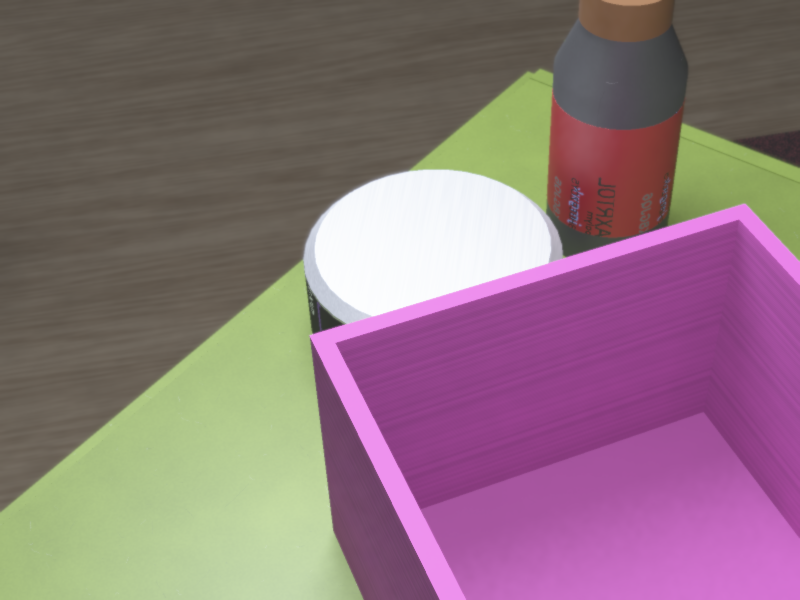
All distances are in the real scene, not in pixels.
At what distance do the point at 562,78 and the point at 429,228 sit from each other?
0.07 metres

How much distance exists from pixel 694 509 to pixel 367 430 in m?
0.13

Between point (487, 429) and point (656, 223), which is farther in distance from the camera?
point (656, 223)

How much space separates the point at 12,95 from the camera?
8.243ft

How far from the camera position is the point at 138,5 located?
2732 millimetres

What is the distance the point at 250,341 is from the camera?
1.473 ft

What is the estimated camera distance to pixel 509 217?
0.44 meters

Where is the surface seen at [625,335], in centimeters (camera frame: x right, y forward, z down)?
(6.4, 37.4, 1.0)

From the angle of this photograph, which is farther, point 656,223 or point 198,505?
point 656,223

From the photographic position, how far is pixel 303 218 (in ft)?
7.28

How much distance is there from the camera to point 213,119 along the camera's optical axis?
2.43 metres

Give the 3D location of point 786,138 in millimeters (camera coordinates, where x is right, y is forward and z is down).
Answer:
(572, 1946, -239)

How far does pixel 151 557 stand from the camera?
15.21 inches

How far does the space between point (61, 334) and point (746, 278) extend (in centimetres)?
178.5

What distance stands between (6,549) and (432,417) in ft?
0.44

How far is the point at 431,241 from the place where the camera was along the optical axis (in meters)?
0.43

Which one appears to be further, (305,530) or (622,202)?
(622,202)

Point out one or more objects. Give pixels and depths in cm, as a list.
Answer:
- bottle (615, 123): 42.5 cm
